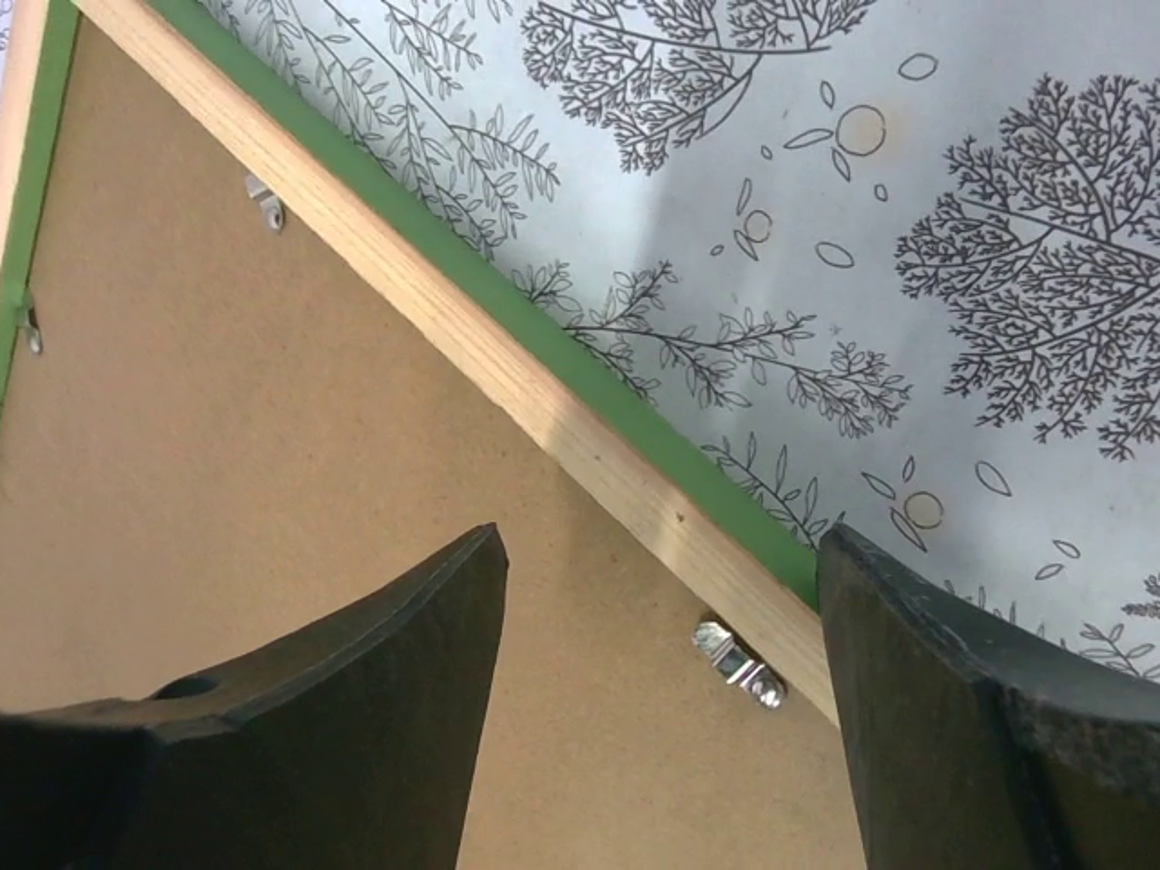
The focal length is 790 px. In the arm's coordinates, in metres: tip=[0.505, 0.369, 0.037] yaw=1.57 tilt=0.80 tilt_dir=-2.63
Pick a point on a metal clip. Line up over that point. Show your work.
Metal clip: pixel (738, 662)
Spot straight below the gripper: (675, 529)
Offset right in the image ≈ 0.010 m
Offset up in the image ≈ -0.030 m
Image right, in the arm's axes = (cos(yaw), sin(yaw)) = (cos(1.57), sin(1.57)) = (0.001, 1.000)
Image up, in the arm's axes = (-sin(yaw), cos(yaw)) = (-1.000, 0.001)
Move = offset right × image right + offset up × image up = 0.010 × (0.001, 1.000) + (-0.030) × (-1.000, 0.001) = (0.030, 0.010) m
Goal = tip + move = (0.505, 0.369) + (0.030, 0.010) = (0.535, 0.379) m
Length of the move = √(0.030² + 0.010²) = 0.032 m
Lined up to begin with (within 0.02 m)? 0.032 ≥ 0.02, so no
